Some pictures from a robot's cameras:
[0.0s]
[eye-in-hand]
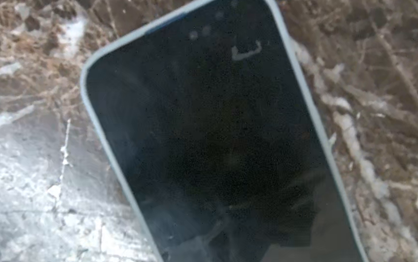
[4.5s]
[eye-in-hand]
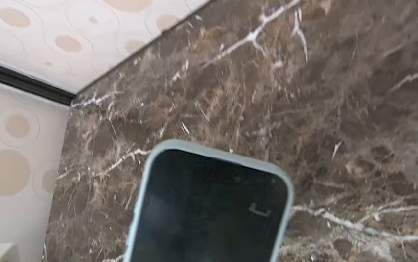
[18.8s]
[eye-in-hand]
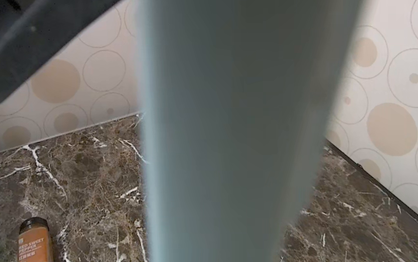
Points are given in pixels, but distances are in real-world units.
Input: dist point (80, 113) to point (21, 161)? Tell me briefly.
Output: Around 0.180 meters, point to point.
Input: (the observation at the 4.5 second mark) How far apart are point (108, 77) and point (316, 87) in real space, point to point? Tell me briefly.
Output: 0.527 meters or so.
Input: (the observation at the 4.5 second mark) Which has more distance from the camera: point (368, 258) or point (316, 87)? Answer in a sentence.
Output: Point (316, 87) is deeper.
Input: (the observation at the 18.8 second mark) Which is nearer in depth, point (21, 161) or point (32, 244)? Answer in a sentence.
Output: Point (32, 244) is nearer the lens.
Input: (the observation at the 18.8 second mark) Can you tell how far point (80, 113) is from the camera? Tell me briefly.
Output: 0.813 meters.
